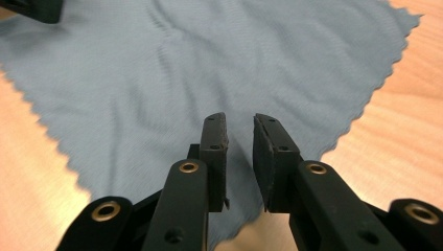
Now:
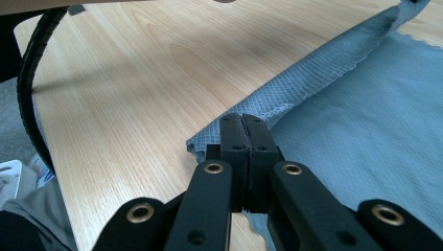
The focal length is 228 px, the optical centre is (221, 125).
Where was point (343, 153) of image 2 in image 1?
[129, 48]
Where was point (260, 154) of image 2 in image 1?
on the gripper
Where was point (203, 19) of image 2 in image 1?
out of view
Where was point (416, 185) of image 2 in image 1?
[178, 63]
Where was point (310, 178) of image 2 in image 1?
on the gripper
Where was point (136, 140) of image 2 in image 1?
out of view
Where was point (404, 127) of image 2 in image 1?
[192, 20]
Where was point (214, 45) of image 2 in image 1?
out of view
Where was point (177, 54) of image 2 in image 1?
out of view
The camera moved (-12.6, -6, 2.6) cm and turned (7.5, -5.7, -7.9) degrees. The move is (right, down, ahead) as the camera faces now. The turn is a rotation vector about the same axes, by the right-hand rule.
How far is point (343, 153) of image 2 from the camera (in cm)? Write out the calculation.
In image 1: (129, 48)
Lens distortion: small
Without the rotation = (129, 48) rotated by (-7.5, 5.7, 7.9) degrees = (166, 72)
Parallax in x = 166 - 343 = -177 px
Pixels from centre = 166 - 221 = -55 px
Depth = (focal length * move right - pixels from centre * move ahead) / parallax = (228 * (-12.6) - (-55) * 2.6) / (-177) = (-2872.8 - (-143)) / (-177) = -2729.8 / (-177) = 15.4 cm
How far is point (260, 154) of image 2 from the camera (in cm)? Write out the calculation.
In image 1: it moves with the camera, so can't triangulate
Depth: about 7.2 cm
